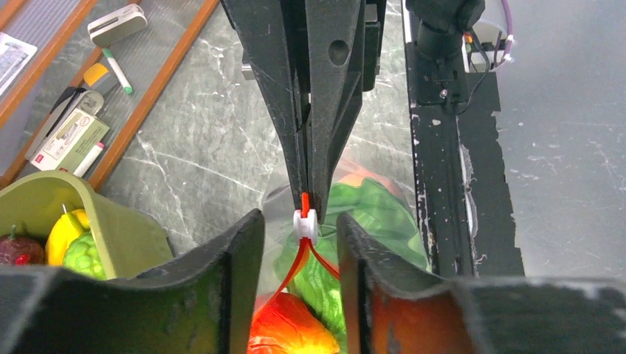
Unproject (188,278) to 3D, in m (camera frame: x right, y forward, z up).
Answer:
(-0.028, 0.071, -0.022)

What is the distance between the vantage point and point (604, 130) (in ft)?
1.348

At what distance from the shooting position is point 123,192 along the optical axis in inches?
20.29

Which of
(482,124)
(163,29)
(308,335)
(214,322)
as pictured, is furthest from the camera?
(163,29)

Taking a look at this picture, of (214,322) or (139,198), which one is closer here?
(214,322)

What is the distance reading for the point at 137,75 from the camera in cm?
58.6

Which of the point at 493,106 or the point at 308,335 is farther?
the point at 493,106

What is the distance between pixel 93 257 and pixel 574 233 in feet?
1.775

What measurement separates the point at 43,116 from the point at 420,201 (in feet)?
2.290

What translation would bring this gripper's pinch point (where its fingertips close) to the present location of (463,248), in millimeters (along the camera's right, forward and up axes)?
(195, 247, -70)

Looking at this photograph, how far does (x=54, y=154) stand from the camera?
494 millimetres

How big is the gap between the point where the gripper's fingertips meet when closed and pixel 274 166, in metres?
0.338

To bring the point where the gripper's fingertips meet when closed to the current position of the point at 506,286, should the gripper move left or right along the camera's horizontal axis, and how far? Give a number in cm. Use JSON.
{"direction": "right", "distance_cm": 2.7}

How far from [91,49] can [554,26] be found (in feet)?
2.711

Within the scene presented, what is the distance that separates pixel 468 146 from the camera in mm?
434

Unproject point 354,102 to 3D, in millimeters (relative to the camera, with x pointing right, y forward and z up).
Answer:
(23, 173, 41)

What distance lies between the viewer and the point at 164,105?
559mm

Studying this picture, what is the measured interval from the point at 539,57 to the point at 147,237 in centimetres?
59.7

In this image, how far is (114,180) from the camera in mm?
525

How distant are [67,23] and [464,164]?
574 mm

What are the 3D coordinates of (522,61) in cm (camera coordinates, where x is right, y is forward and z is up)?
(30.7, 46.1, 17.2)

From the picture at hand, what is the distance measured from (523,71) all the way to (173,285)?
1.788ft

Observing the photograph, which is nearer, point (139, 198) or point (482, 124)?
point (482, 124)

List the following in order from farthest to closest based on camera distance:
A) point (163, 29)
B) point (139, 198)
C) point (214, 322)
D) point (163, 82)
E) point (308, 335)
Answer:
point (163, 29) → point (163, 82) → point (139, 198) → point (308, 335) → point (214, 322)

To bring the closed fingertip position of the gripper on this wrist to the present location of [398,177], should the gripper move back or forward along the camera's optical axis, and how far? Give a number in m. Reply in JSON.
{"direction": "forward", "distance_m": 0.293}

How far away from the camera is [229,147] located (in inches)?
19.93

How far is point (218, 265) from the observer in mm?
84
